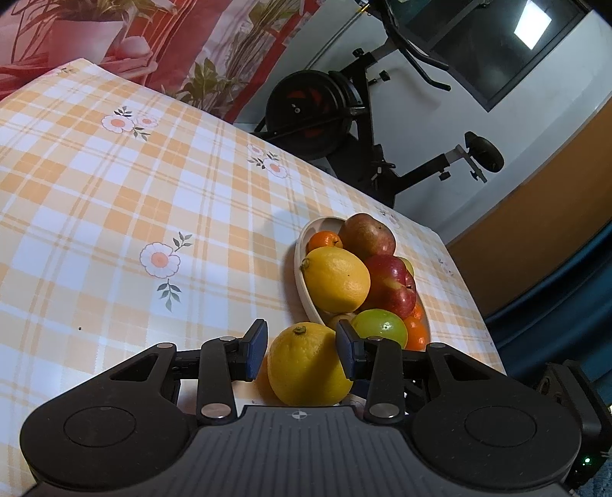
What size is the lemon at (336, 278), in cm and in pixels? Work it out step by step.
Physical size ≈ 5.7 cm
Edges: (327, 246), (347, 312)
Size in the image = sqrt((347 - 327)^2 + (312 - 246)^2) = 69 px
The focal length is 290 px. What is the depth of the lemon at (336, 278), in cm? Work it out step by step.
Distance = focal length * physical size / size in the image = 290 * 5.7 / 69 = 24.0 cm
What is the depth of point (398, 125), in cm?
134.1
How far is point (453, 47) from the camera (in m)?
1.10
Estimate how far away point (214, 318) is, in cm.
19.1
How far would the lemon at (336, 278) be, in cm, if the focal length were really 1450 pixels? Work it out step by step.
Distance = focal length * physical size / size in the image = 1450 * 5.7 / 69 = 119.8 cm
